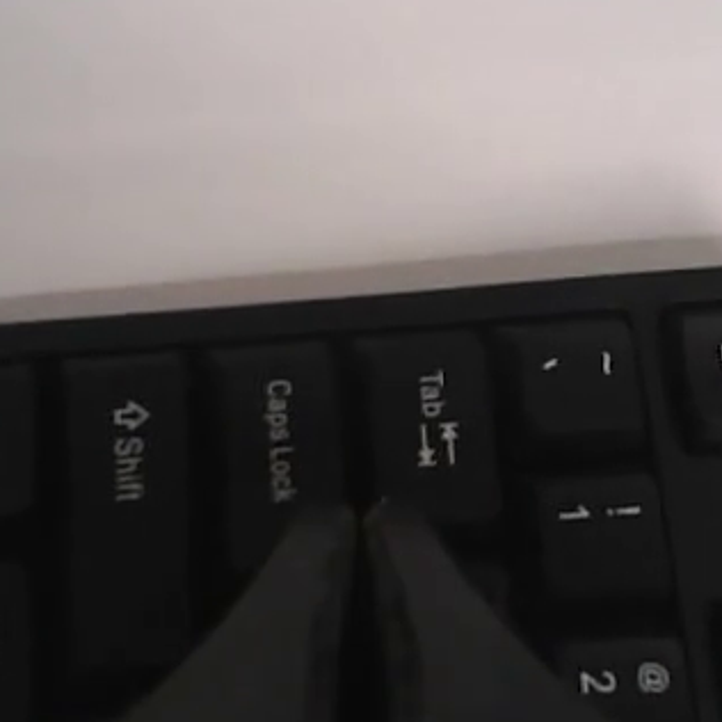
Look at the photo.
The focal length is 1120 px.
Is the key at (428,400)'s width bigger than 30 mm? No
Length of the key at (428,400) (longest side), in mm? Number only. 23
